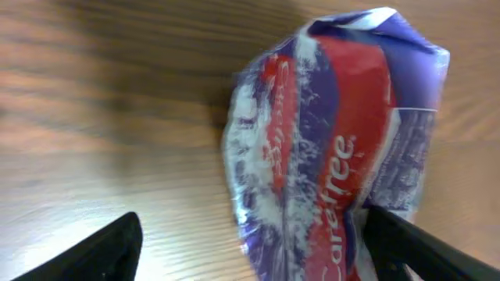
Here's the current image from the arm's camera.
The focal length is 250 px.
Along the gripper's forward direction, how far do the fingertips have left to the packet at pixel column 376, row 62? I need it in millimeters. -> 24 millimeters.
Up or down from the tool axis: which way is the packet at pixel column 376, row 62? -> Up.
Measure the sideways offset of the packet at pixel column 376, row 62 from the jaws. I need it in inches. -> Right 1.8 inches.
